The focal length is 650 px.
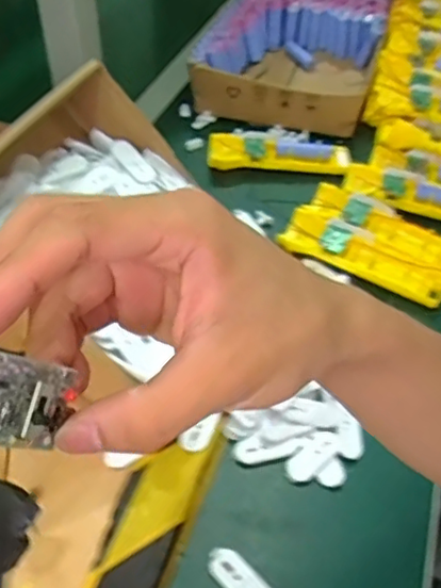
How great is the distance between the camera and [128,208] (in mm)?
200

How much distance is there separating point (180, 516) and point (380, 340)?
0.255 metres

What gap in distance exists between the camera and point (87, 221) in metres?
0.191

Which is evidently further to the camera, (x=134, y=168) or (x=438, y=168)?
(x=438, y=168)

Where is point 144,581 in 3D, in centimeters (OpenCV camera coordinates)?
(-4.8, 17.9, 43.4)

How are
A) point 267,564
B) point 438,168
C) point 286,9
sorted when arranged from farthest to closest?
point 286,9 > point 438,168 > point 267,564

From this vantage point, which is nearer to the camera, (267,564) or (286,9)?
(267,564)

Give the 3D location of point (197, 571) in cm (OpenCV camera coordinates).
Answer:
(-1.5, 17.8, 44.8)

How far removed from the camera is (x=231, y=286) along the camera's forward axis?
215 mm

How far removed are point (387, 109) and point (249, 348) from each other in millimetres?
629

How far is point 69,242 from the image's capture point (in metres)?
0.188

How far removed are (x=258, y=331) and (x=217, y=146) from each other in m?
0.544

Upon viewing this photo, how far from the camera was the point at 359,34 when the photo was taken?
0.891 meters

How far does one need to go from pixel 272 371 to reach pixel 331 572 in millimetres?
289

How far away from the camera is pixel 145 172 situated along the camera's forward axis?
541 millimetres

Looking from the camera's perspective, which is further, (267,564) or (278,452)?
(278,452)

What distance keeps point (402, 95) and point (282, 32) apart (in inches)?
9.71

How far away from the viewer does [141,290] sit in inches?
9.55

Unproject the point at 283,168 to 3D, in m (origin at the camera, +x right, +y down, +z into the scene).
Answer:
(0.073, -0.144, 0.731)

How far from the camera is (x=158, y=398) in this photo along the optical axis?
0.206 m

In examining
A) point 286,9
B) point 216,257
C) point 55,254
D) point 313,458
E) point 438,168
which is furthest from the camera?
point 286,9

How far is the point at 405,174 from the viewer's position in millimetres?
705

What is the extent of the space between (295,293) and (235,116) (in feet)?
2.022
